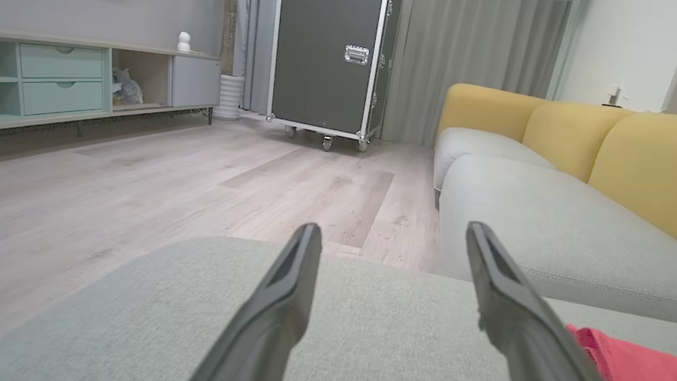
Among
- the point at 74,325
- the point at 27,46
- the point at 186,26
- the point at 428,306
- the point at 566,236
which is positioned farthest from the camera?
the point at 186,26

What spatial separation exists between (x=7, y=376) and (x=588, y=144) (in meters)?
1.855

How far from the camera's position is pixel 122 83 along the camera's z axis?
7.666ft

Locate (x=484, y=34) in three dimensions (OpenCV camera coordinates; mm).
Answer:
(1337, -1437, 3298)

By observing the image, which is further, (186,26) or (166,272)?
(186,26)

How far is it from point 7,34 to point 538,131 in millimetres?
2616

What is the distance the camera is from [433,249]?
140.3 cm

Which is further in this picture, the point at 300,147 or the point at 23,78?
the point at 300,147

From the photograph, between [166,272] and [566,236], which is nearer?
[166,272]

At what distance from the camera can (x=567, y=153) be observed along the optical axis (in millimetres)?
1703

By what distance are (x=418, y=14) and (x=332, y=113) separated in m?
1.524

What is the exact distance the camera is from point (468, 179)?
1.151 metres

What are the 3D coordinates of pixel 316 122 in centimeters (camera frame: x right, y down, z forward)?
(-15.2, -47.8, 270.0)

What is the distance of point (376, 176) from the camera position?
230.8cm

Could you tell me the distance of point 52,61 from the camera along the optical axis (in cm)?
170.9

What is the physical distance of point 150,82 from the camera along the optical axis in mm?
2468

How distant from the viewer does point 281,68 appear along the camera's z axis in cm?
265.9

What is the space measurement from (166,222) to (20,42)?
38.27 inches

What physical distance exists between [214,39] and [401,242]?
2.741m

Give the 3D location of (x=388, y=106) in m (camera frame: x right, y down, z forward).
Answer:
(0.492, -0.822, 3.653)

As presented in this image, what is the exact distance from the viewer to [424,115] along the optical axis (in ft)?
11.778

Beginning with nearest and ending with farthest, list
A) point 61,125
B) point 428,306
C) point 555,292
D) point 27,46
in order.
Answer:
point 428,306 < point 555,292 < point 27,46 < point 61,125

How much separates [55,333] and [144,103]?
8.198 ft
